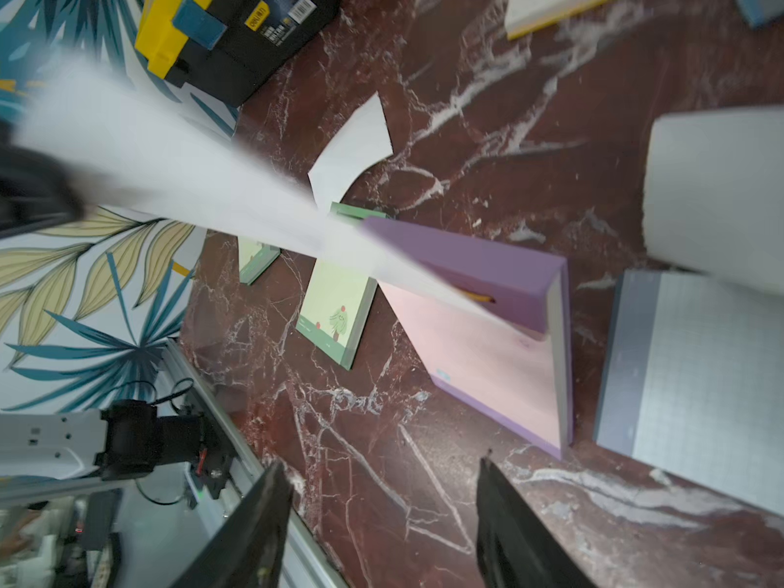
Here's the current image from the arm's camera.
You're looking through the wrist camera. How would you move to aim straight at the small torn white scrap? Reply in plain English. It needs 3cm left and 6cm up.
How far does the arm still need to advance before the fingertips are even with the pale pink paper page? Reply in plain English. 7cm.
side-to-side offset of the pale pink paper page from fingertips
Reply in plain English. Close to 5cm right.
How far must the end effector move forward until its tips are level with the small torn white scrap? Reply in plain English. It's 34cm.
